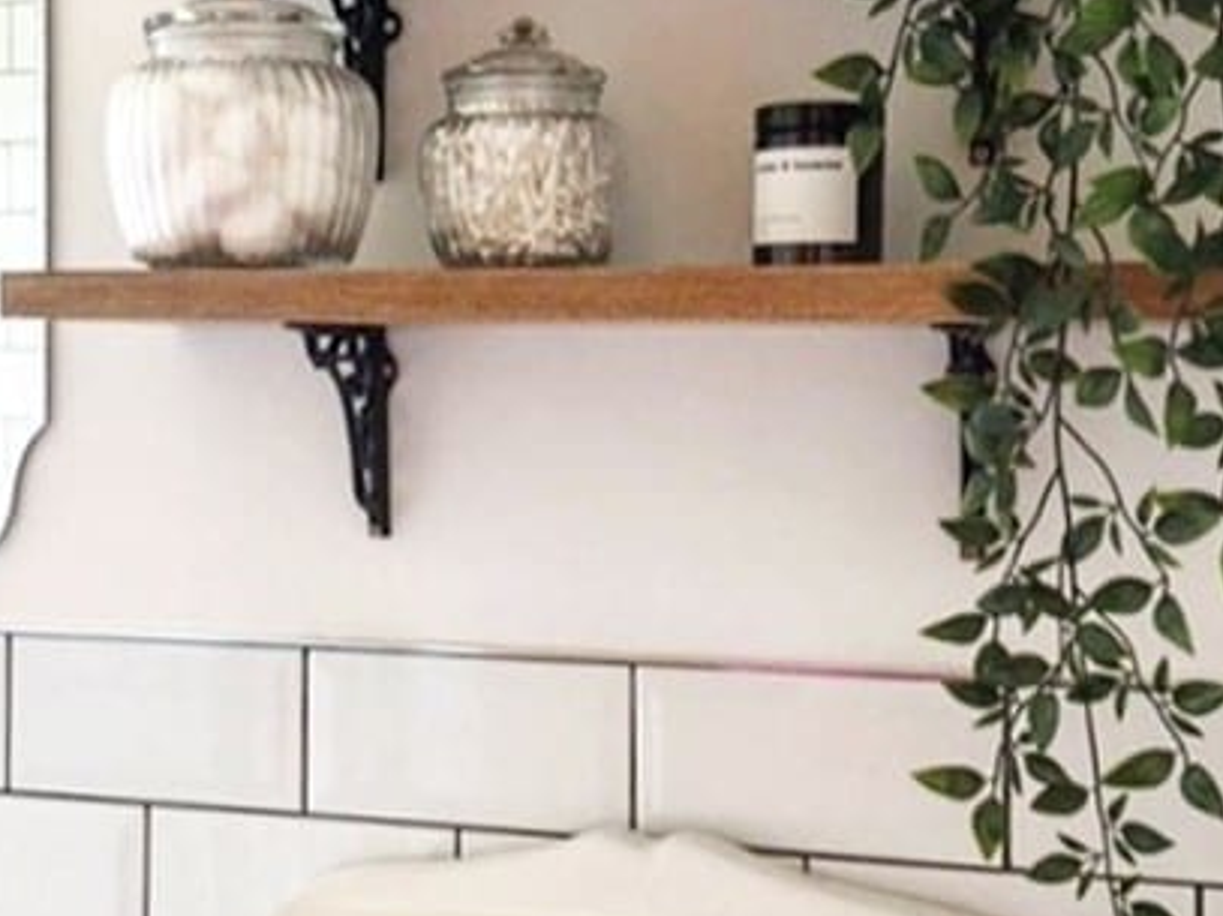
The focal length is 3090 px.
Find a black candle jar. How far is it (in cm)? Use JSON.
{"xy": [812, 187], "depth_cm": 168.9}
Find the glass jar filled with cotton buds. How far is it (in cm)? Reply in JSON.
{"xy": [241, 133], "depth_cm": 173.0}
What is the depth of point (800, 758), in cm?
181.2
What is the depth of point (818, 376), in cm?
181.5
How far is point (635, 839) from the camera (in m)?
1.823
